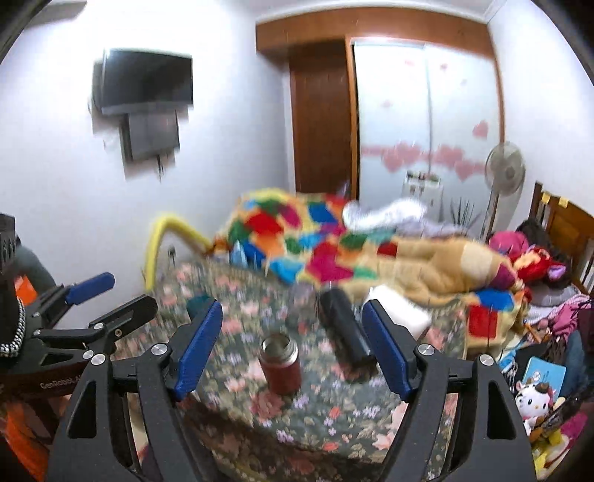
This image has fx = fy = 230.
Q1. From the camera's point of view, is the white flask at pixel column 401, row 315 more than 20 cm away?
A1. yes

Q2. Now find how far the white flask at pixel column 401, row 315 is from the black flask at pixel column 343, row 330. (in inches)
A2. 4.4 in

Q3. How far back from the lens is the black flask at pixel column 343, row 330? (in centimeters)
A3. 39.7 cm

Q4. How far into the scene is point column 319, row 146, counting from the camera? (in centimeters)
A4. 278.9 cm

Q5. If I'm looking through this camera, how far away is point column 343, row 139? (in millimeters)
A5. 2617 mm

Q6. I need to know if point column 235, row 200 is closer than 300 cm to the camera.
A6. yes

